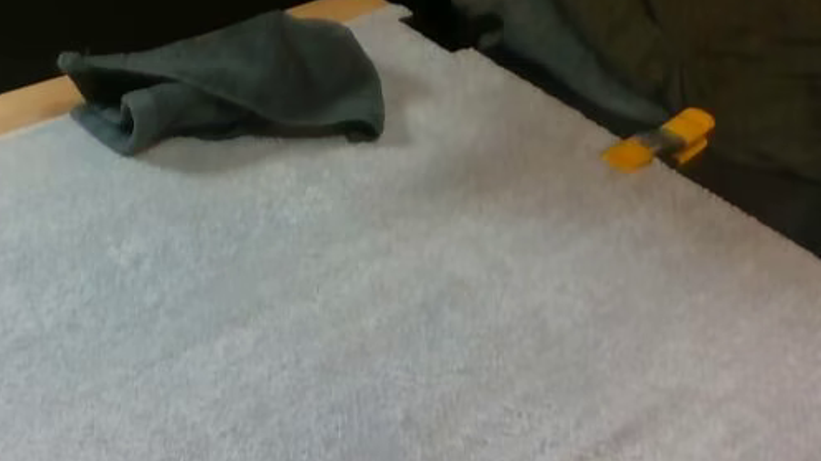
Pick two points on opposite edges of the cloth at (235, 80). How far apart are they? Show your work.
Actual size ~ 19.2 cm
Opposite edges: (81, 90), (375, 72)
Size in pixels = sqrt((375 - 81)**2 + (90 - 72)**2) = 295 px
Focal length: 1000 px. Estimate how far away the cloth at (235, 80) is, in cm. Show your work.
Distance from the camera = focal length * actual size / size in pixels = 1000 * 19.2 / 295 = 65.1 cm
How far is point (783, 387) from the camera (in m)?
0.526
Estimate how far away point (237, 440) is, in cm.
47.2
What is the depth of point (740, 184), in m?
0.705
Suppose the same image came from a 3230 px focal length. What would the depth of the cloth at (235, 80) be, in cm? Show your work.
Distance from the camera = focal length * actual size / size in pixels = 3230 * 19.2 / 295 = 210.2 cm
